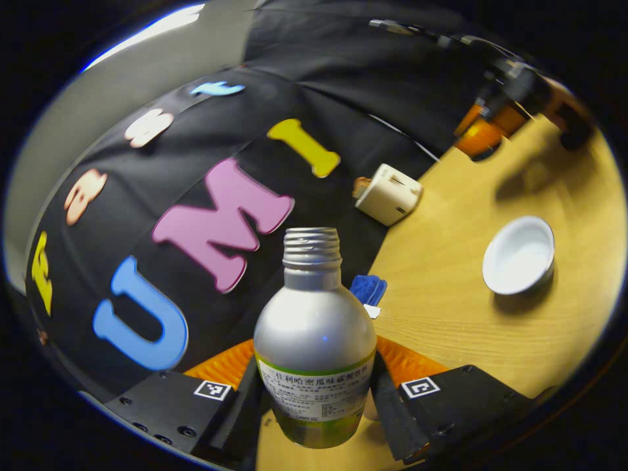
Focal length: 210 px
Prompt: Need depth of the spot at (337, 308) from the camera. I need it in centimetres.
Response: Somewhere near 8 cm.

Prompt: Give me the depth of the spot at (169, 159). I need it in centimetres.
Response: Around 49 cm.

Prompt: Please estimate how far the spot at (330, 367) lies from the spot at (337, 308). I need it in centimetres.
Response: Roughly 3 cm.

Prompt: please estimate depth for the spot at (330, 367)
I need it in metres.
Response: Depth: 0.07 m.

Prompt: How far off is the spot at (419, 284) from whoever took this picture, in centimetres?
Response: 30 cm, roughly.

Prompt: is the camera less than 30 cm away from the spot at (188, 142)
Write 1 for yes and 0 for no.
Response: 0

